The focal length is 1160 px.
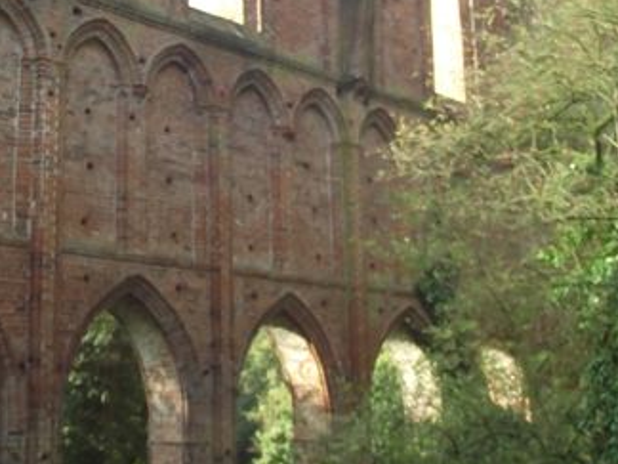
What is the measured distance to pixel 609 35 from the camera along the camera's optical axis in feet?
43.5

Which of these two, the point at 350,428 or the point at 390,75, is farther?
the point at 390,75

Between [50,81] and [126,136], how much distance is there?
4.99 ft

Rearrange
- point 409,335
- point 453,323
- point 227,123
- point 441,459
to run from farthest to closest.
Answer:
1. point 409,335
2. point 227,123
3. point 453,323
4. point 441,459

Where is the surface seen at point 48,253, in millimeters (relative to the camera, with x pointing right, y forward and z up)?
(-3137, 13933, -256)

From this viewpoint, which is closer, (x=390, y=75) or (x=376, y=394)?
(x=376, y=394)

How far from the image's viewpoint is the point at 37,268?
1377cm

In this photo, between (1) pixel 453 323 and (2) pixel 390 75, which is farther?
(2) pixel 390 75

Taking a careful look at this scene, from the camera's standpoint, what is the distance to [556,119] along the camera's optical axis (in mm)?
12943

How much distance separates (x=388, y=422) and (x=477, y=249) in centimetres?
313

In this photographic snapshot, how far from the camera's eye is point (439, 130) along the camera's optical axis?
630 inches

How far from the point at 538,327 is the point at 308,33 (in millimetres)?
7524

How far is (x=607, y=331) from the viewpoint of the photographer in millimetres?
9257

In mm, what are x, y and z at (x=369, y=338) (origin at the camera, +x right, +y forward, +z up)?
(944, 18872, -1685)

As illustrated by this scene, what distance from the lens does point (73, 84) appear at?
15.0 m

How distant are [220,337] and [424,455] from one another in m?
4.77

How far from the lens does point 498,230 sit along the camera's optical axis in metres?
15.4

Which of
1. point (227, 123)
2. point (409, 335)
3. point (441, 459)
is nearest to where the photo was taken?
point (441, 459)

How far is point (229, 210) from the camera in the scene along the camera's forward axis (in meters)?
16.7

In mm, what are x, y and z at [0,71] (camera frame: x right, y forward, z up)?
(-3809, 14092, 1973)

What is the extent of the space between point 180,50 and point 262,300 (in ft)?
12.6

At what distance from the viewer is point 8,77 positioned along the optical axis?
558 inches

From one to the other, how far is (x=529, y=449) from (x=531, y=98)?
175 inches
